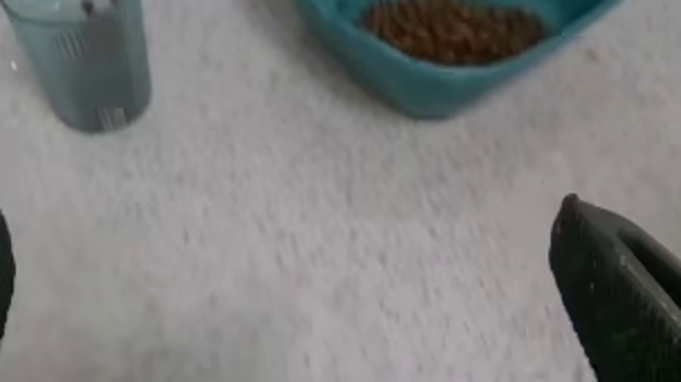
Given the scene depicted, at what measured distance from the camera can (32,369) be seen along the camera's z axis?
0.392m

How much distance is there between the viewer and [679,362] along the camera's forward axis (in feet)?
0.315

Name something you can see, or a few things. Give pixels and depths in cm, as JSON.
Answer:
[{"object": "cup", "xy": [73, 28], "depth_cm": 39.9}]

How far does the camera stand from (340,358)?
41.3 centimetres

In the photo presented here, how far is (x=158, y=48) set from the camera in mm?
539

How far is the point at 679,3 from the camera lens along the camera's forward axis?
23.28 inches

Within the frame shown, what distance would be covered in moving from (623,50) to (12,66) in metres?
0.443

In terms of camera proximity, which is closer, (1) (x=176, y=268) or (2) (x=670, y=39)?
(1) (x=176, y=268)

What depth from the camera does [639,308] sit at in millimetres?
105

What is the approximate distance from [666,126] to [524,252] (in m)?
0.144

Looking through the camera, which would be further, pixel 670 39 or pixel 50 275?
pixel 670 39

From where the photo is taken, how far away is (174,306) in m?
0.422

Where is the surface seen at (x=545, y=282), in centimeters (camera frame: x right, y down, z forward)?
(11.9, 5.5, 45.1)

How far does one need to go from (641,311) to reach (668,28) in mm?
525

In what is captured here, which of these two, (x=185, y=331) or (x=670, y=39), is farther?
(x=670, y=39)

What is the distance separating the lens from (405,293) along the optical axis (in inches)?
17.30

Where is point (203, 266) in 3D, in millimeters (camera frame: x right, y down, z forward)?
(-85, 46, 439)

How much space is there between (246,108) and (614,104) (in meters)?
0.250
